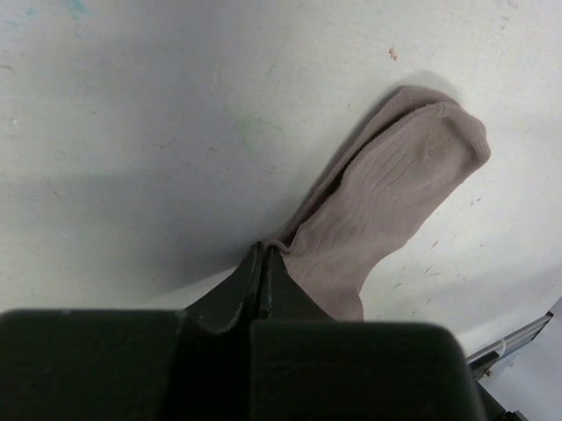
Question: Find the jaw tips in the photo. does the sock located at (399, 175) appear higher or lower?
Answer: higher

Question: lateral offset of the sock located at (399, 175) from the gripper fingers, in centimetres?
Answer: 6.3 right

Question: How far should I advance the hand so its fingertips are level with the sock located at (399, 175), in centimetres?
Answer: 3.8

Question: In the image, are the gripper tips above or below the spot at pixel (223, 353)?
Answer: above

